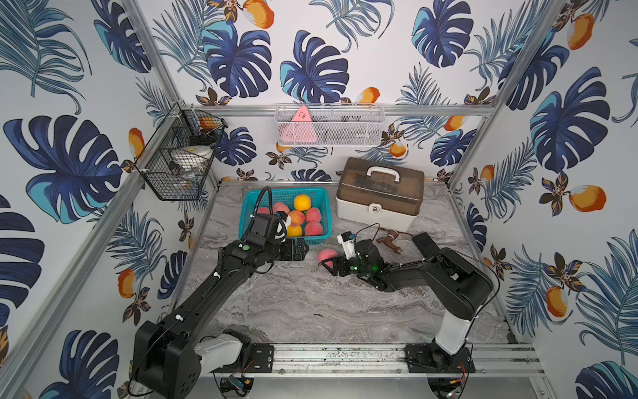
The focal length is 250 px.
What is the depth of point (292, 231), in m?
0.973
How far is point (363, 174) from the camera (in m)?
0.982
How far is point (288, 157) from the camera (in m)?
1.170
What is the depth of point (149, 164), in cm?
73.7
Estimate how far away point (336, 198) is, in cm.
100.4
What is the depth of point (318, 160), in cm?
118.3
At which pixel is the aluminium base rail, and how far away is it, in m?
(258, 360), 0.747 m
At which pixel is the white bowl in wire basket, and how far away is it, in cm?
(194, 158), 81.4 cm
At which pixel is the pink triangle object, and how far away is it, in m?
(303, 131), 0.890 m
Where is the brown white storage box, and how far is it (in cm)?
(387, 195), 91.3 cm
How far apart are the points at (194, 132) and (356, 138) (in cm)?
65.3
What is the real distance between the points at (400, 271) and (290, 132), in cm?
59.7
